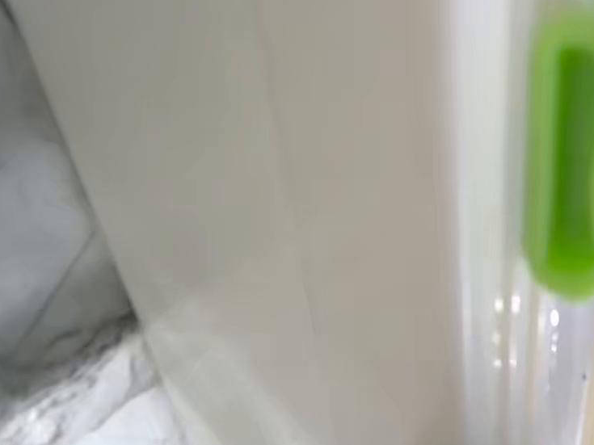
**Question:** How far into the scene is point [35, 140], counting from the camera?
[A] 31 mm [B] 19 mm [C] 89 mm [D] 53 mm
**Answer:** [C]

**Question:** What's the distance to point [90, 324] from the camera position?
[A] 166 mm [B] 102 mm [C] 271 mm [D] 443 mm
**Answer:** [B]

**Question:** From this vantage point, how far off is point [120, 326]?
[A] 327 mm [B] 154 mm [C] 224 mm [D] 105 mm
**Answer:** [D]

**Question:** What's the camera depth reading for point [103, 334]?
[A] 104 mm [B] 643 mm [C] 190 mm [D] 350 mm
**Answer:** [A]

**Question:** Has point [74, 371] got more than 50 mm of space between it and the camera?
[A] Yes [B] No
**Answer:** [A]

